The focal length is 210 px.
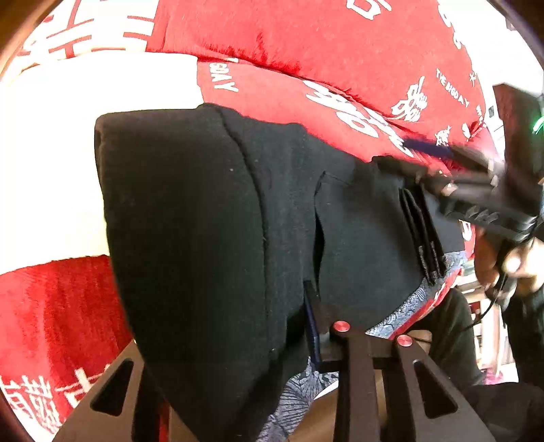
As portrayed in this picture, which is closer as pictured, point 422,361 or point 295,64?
point 422,361

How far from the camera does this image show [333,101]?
38.7 centimetres

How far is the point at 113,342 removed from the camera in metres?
0.10

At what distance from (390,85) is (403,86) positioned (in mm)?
53

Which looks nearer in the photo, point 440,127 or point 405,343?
point 405,343

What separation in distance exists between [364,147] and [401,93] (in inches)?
14.22

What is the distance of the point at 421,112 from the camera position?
19.64 inches

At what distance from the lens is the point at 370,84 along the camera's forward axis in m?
0.40

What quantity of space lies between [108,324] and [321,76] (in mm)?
563

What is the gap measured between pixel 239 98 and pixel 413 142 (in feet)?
0.74

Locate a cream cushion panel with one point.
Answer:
[68, 163]

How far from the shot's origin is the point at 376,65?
350mm

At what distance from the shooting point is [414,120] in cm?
53.3

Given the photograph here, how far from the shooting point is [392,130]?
51.0 centimetres

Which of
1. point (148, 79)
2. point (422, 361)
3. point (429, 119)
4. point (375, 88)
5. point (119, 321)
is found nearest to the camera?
point (422, 361)

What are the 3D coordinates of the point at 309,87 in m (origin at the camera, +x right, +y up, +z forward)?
(0.077, 0.313, 0.372)

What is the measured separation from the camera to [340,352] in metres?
0.07

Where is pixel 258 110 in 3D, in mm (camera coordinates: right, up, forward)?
(-20, 158, 238)

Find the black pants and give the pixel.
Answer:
(210,231)
